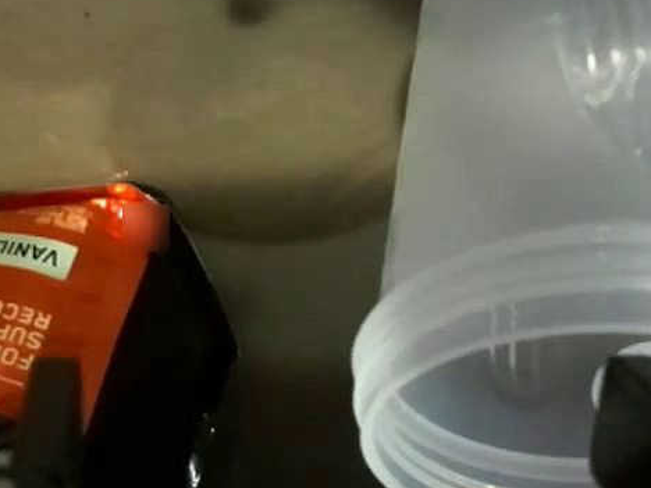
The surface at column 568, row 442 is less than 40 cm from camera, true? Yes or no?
Yes

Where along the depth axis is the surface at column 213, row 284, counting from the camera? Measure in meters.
Roughly 0.398 m from the viewpoint.

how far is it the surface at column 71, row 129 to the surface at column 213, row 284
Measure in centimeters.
Best guess: 9.1 cm.

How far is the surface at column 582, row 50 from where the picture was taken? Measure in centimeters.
It's about 22.8 cm away.

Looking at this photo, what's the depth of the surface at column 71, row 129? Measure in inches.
Looks like 13.3 in.

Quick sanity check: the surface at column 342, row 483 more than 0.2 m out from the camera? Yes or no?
Yes

